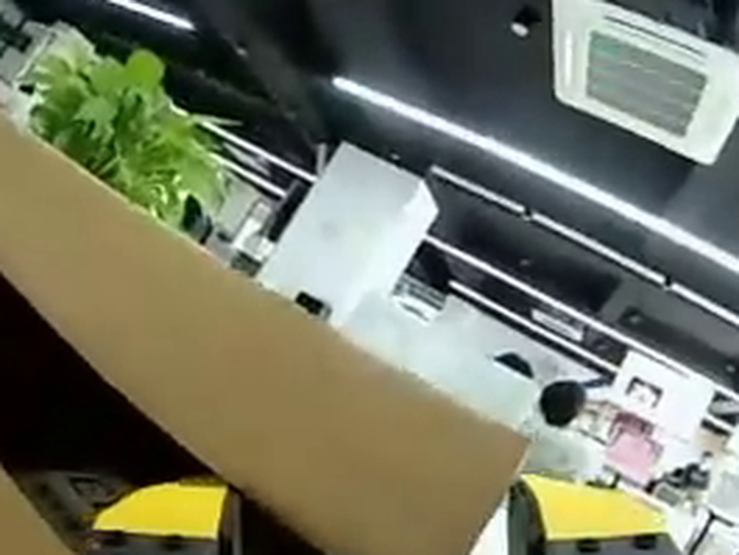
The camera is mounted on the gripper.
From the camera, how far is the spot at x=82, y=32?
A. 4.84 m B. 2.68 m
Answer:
A.
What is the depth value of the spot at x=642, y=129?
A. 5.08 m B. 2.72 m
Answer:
B.
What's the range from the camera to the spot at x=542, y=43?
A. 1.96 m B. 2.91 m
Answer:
B.
